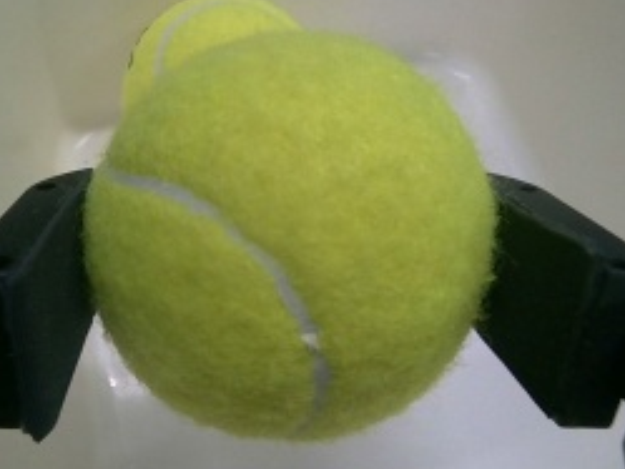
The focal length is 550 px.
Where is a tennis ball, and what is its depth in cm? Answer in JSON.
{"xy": [289, 204], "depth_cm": 7.5}
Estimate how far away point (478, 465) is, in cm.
17.2
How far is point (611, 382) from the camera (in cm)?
8.2
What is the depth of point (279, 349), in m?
0.079
